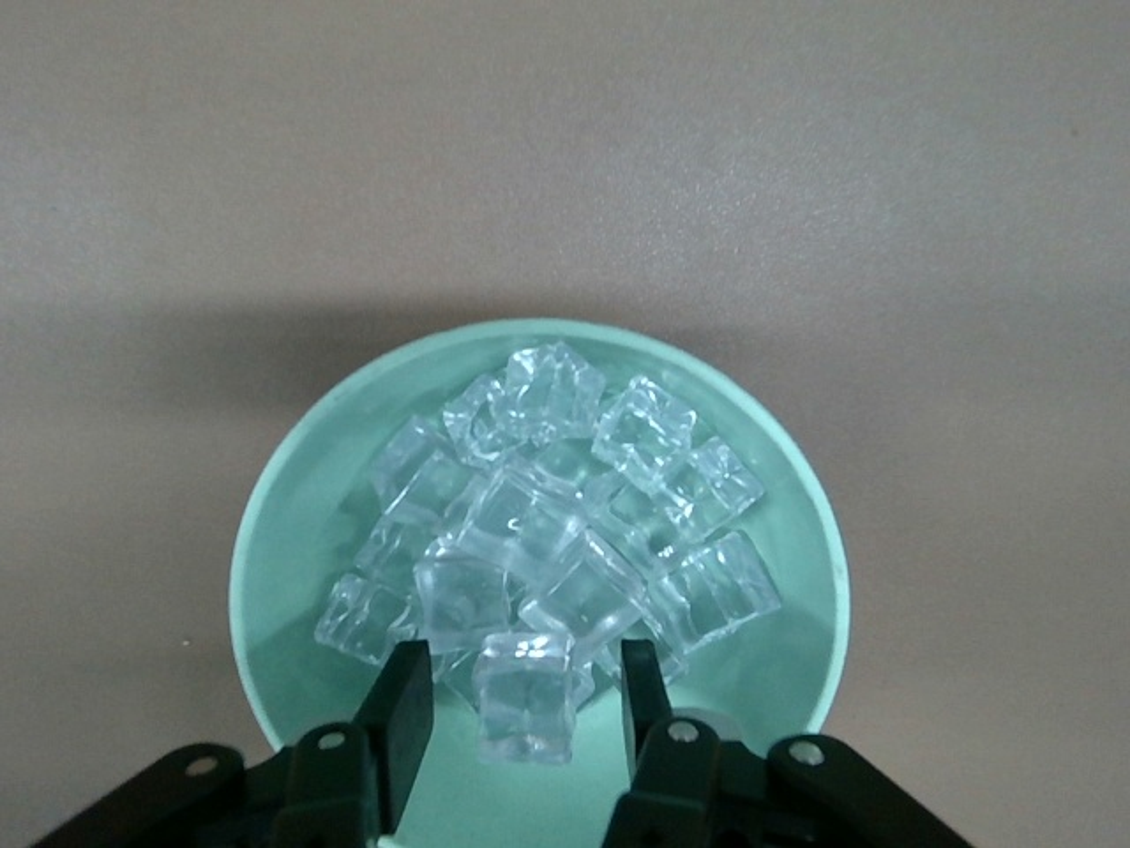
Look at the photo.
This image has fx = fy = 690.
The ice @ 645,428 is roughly 2.1 cm across.
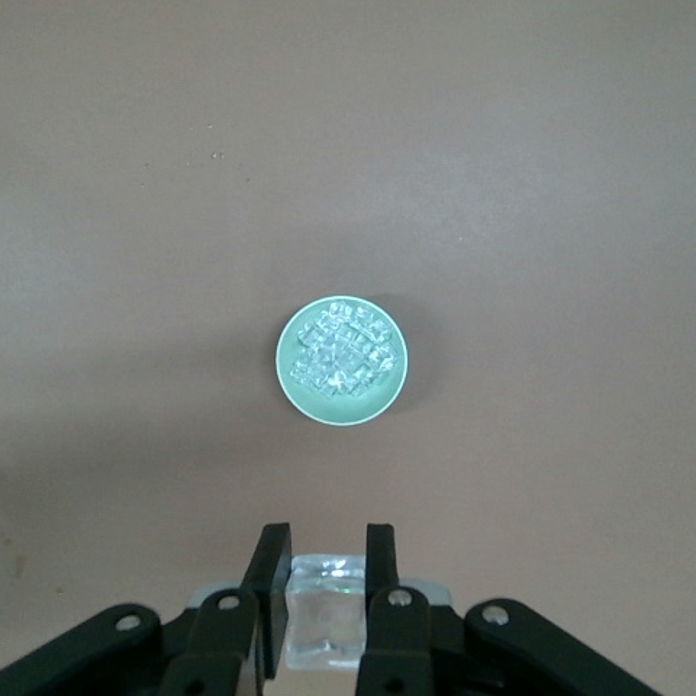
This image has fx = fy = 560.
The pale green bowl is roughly 13.4 cm across.
